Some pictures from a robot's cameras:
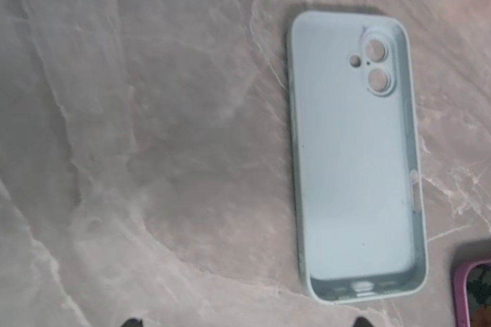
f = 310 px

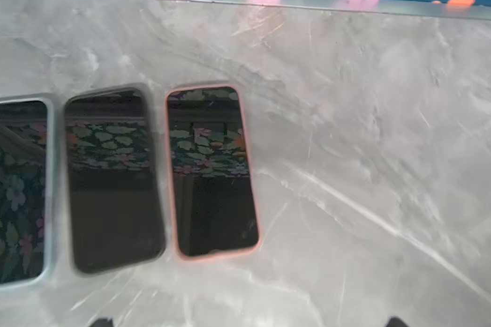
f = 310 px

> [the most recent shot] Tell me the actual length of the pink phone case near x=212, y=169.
I'd guess 14.5 cm.
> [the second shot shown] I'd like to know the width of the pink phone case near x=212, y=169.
Around 6.8 cm, I'd say.
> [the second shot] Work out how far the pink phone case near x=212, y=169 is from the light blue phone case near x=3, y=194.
Approximately 16.9 cm.
